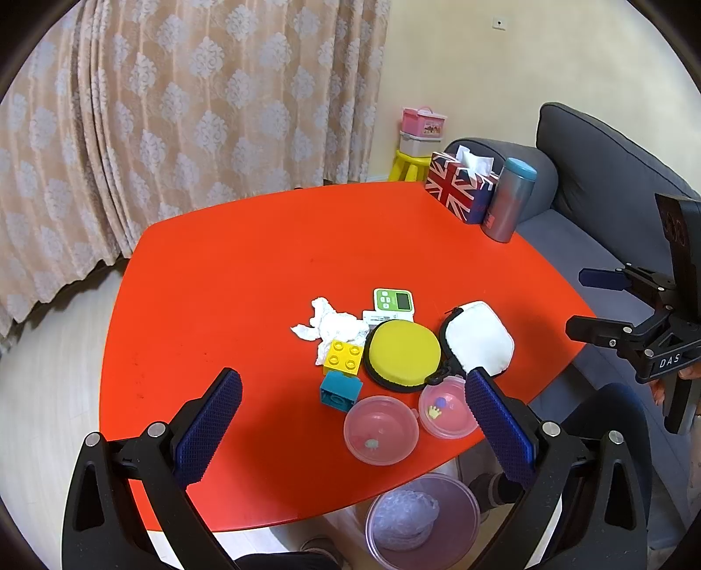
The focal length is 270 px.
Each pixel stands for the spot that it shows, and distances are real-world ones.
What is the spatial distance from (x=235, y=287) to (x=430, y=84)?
1593mm

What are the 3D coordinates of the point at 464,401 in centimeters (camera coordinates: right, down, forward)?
(10.5, 9.9, 22.8)

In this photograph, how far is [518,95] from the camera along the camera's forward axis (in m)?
0.921

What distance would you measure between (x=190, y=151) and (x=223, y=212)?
2.332 feet

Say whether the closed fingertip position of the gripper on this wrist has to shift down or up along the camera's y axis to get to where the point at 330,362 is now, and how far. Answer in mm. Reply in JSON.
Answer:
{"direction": "down", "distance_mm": 25}

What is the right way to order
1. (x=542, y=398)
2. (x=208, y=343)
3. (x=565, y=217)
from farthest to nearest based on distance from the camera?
(x=565, y=217) > (x=542, y=398) > (x=208, y=343)

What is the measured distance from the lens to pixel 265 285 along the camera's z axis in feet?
1.075

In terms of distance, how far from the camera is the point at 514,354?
0.925ft

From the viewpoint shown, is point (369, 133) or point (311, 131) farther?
point (369, 133)

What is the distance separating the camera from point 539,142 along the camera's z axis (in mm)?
721

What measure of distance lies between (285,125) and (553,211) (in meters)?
1.145

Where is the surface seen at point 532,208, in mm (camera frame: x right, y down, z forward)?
(551, -272, 665)

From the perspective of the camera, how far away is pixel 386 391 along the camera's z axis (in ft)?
0.803

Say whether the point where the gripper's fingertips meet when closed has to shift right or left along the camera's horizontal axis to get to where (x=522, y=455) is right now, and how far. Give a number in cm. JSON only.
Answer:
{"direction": "right", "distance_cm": 5.0}

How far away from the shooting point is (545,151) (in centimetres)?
71.6

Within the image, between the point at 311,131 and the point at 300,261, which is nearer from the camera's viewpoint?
the point at 300,261

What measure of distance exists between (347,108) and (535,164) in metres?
0.885

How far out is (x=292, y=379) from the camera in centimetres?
24.5

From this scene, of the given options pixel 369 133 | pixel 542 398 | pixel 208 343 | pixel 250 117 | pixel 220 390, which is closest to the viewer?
pixel 220 390

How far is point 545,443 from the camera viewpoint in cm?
5.7

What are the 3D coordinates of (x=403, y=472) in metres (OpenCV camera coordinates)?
(0.042, 0.148, 0.189)

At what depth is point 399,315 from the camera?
11.90 inches

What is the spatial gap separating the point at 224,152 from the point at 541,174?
1.186m

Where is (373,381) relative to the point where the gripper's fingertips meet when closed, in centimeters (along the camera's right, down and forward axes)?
(1.9, 4.7, 12.0)

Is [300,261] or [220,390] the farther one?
[300,261]

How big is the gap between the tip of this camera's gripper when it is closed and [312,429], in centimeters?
12.0

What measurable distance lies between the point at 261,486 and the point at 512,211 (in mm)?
537
